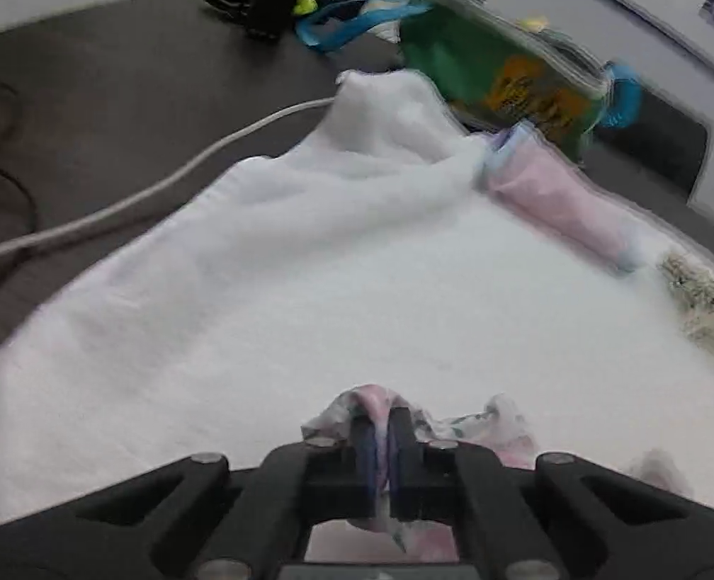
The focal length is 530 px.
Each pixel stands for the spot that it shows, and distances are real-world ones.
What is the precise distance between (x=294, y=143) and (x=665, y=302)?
1.202 ft

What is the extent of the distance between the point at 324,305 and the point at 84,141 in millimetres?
199

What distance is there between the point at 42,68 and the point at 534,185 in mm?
445

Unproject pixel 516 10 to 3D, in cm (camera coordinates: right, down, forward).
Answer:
(74.8, -134.0, 218.1)

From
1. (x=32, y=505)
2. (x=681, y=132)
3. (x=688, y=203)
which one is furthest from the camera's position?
(x=681, y=132)

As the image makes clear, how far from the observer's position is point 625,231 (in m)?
0.465

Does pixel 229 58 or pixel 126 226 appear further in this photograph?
pixel 229 58

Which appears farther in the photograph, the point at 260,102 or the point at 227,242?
the point at 260,102

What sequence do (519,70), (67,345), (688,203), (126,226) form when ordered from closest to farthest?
(67,345) < (126,226) < (519,70) < (688,203)

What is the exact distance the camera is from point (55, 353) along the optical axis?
163 millimetres

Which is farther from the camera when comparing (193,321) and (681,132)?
(681,132)

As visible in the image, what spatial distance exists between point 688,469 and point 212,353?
0.917 ft

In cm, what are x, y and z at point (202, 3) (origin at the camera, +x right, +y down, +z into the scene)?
(-23.8, -43.2, 69.0)

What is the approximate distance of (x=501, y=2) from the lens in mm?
2170

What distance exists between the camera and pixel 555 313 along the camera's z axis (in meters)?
0.340

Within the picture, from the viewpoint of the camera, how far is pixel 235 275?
9.37 inches

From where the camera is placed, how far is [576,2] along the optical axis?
6.885 ft

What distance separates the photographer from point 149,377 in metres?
0.186

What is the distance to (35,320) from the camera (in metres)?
0.167

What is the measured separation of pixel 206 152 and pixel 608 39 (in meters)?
2.526

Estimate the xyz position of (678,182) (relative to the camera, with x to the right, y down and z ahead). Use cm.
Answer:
(106.9, -36.5, 150.3)

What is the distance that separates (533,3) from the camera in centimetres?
214.5

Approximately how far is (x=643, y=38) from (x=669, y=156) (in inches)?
42.36
